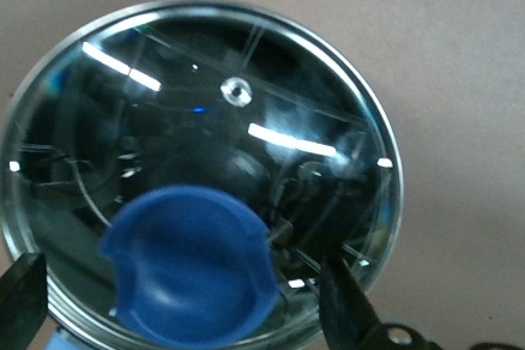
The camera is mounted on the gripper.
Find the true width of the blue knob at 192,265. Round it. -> 5 cm
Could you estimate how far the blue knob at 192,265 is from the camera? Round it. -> The blue knob at 192,265 sits about 15 cm away.
